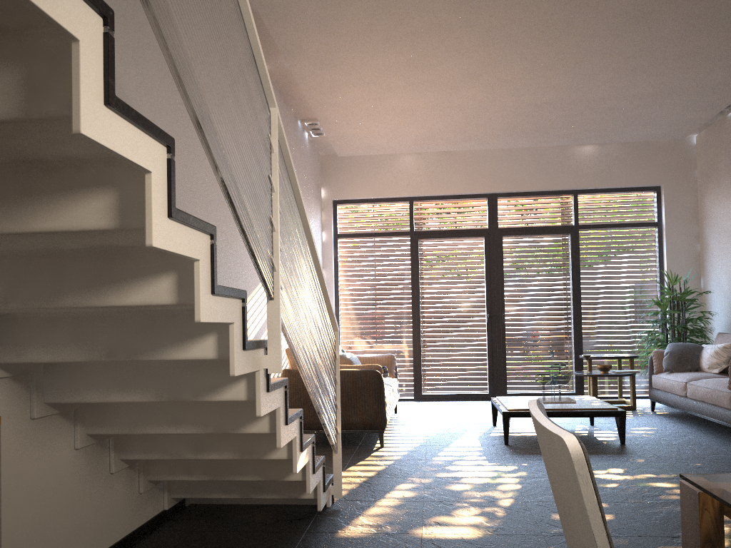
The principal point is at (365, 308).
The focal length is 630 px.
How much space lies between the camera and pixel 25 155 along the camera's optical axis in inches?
57.6

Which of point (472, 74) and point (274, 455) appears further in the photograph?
point (472, 74)

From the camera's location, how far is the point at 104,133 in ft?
4.04

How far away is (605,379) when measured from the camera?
875 centimetres

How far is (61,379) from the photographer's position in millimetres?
2434

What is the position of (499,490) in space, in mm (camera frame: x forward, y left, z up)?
(4024, -852, -1158)

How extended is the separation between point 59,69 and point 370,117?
6174 millimetres

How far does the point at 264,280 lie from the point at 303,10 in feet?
10.7

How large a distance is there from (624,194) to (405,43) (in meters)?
4.84

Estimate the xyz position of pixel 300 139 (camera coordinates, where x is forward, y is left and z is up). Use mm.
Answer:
(7626, 788, 2043)

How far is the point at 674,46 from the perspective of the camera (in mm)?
5439

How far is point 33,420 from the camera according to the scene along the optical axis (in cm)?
241

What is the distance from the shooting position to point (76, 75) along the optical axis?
1153 mm

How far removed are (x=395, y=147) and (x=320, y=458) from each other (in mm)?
5699

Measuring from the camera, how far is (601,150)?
8.67 metres

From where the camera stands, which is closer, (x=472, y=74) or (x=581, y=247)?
(x=472, y=74)

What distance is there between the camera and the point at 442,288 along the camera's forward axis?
355 inches

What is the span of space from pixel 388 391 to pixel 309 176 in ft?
10.9

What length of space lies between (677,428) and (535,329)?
9.50 feet

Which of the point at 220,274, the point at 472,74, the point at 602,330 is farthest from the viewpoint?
the point at 602,330

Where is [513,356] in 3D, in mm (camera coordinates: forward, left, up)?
(8891, -2083, -670)

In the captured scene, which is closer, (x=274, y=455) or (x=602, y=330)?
(x=274, y=455)

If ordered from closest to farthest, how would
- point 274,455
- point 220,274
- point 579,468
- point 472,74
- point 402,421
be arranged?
point 579,468
point 274,455
point 220,274
point 472,74
point 402,421
